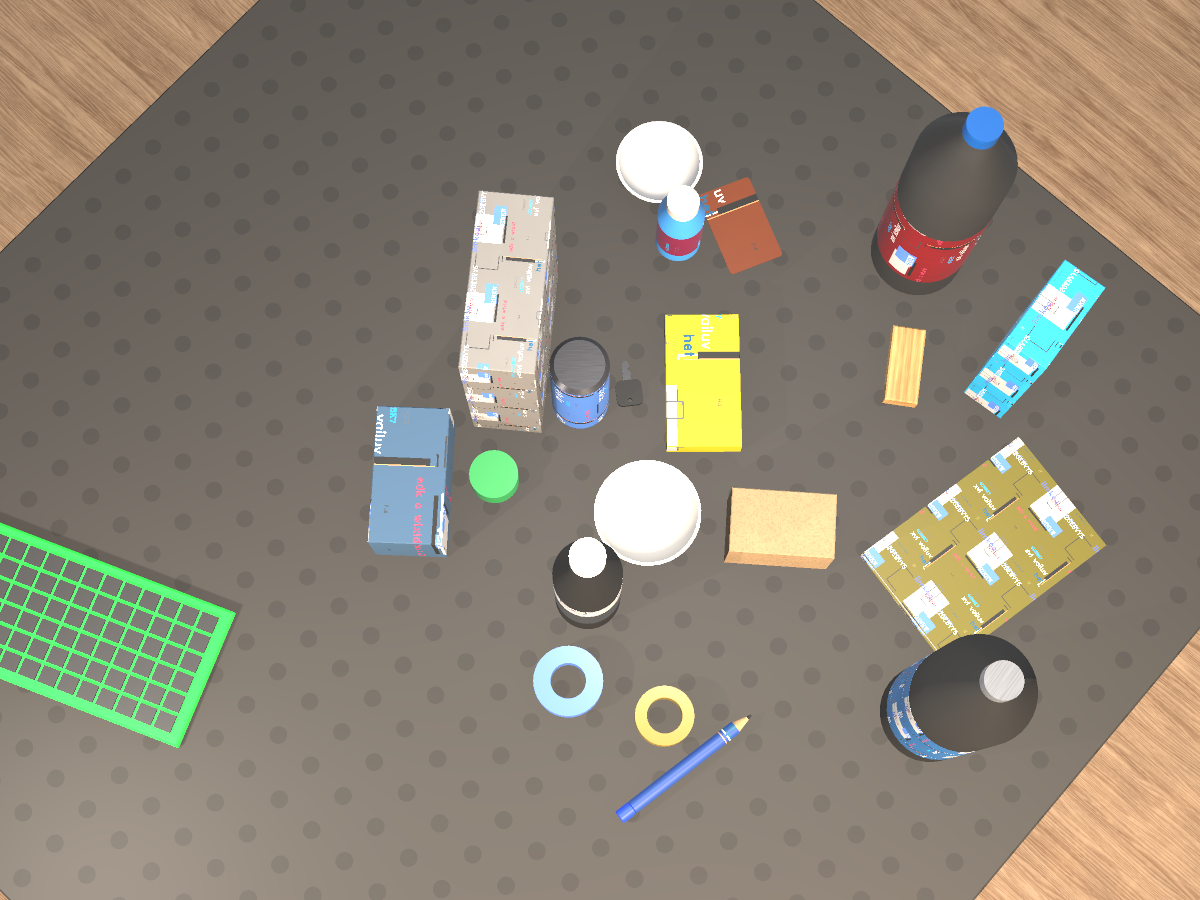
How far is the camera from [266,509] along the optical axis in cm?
169.2

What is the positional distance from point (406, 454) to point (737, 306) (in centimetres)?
35.1

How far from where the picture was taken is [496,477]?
5.495ft

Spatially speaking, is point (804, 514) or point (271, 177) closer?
point (804, 514)

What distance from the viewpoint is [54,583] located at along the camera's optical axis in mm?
1659

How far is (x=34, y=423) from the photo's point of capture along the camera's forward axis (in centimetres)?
170.8

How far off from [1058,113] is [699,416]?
1.33m

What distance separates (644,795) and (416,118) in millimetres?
685

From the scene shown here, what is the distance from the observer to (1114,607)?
5.498 feet

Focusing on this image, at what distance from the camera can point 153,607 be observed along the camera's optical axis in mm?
1654

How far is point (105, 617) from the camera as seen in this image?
1655 millimetres

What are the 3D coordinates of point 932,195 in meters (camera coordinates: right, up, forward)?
(0.276, 0.211, 1.514)

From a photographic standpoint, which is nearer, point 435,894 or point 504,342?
point 504,342

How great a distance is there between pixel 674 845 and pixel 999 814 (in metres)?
0.29

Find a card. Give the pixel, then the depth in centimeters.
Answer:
(740, 225), 175.4 centimeters

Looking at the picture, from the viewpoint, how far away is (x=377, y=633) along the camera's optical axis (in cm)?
166.7

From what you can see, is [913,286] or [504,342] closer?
[504,342]

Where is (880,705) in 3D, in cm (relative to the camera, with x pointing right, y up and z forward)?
(25.4, -23.2, 165.3)
